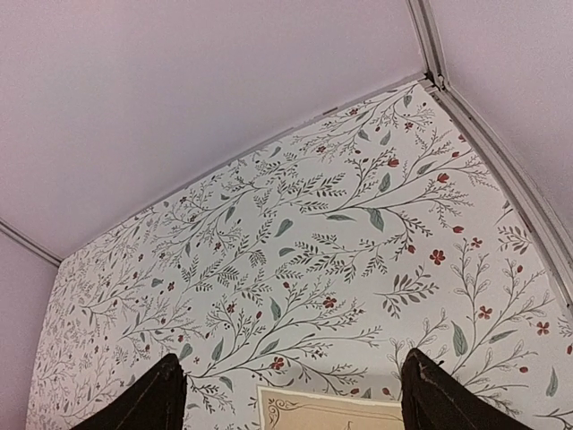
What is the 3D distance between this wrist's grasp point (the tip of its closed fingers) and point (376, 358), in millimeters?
212

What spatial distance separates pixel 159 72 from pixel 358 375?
0.524 meters

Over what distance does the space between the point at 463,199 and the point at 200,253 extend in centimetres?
38.8

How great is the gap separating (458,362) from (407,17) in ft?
1.637

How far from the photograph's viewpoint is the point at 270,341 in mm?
332

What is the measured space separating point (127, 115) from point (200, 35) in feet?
0.691

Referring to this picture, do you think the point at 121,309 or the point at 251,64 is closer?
the point at 251,64

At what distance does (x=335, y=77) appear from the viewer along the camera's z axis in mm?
493

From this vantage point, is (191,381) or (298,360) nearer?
(298,360)

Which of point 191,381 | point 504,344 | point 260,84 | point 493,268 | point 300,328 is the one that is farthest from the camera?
point 260,84

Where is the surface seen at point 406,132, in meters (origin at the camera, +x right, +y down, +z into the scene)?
(0.170, -0.117, 0.408)

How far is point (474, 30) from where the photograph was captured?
283 mm

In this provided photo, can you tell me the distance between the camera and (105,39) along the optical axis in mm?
386

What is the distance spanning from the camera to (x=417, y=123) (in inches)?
16.03

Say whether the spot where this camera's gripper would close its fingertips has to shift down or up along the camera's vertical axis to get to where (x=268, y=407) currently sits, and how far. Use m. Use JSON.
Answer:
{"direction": "down", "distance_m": 0.137}

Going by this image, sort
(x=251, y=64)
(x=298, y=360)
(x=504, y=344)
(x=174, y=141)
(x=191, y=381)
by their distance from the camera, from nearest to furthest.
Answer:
(x=504, y=344), (x=298, y=360), (x=191, y=381), (x=251, y=64), (x=174, y=141)

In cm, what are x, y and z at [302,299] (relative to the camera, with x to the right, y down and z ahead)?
(1.7, 10.0, 34.5)

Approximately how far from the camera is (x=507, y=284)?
0.238 meters

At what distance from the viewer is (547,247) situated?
9.35 inches

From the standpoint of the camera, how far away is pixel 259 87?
1.628 ft

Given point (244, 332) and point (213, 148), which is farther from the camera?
point (213, 148)

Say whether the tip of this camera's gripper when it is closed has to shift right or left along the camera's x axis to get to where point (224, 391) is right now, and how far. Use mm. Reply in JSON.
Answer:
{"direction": "left", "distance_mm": 78}

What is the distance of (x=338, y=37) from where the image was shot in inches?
17.20

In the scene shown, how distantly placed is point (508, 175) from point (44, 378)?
1.029m

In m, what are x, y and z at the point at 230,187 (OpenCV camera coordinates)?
(-0.102, -0.046, 0.535)

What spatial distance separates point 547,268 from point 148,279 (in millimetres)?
589

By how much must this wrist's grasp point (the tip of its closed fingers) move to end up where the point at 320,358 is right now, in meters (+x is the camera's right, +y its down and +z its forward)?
(0.032, 0.099, 0.200)
